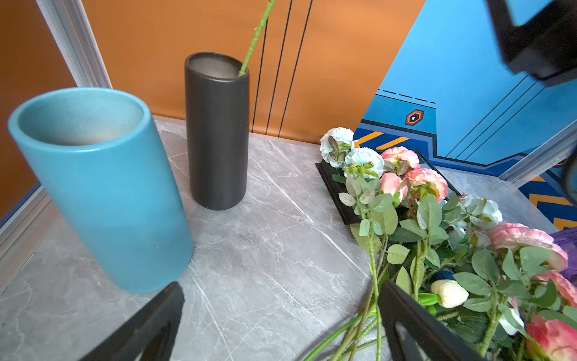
Q1. If the gripper swept sideways toward the blue vase located at x=85, y=133, which of its sides, left or right, would the gripper reach first, as seen from the camera?
A: left
B: right
A1. B

Q2. From the camera's view, to catch the blue vase located at x=85, y=133 before it topples sideways into the black vase located at x=215, y=89, put the support on its left or right side?
A: left
B: right
A2. B

Q3. Were both items moved onto the same ray from the camera without changing their distances, which would be the occluded one, the pink flower located at x=421, y=176 or the black vase located at x=215, y=89?
A: the pink flower
B: the black vase
A3. A

Q4. If the pink flower located at x=421, y=176 were pushed directly away from the centre of the photo, which way would it move in the image, left or right?
A: left
B: right
A4. B

Q5. Using pixel coordinates with the origin at the top-left corner, does the black vase located at x=215, y=89 have a smaller x value than the pink flower located at x=421, y=176?
A: no
B: yes
A5. B

Q6. With equal real widths, which would appear wider in the image: the pink flower located at x=421, y=176 or the blue vase located at x=85, y=133?
A: the blue vase
B: the pink flower
A6. A

